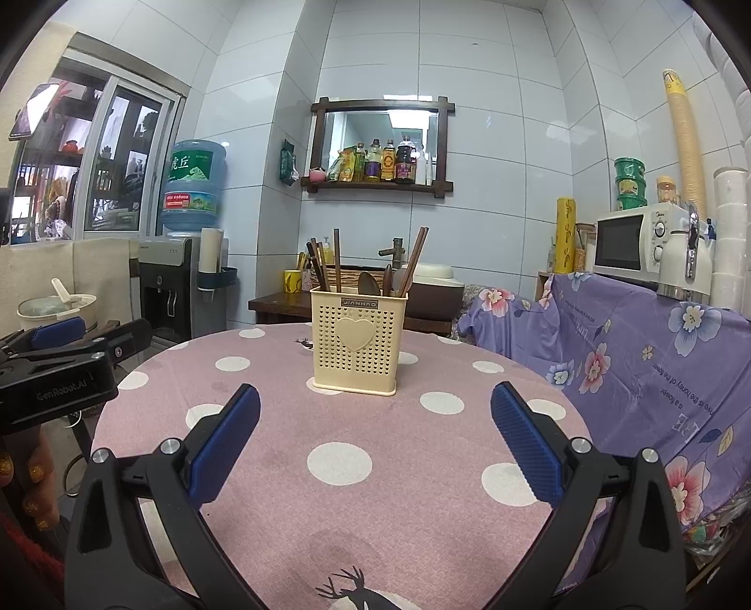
Is the cream utensil holder more than 200 millimetres in width?

No

The polka-dot tablecloth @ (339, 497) to the cream utensil holder @ (358, 341), how far, in mm? Roughly is fine. Spell it out.

Two hundred thirty-four millimetres

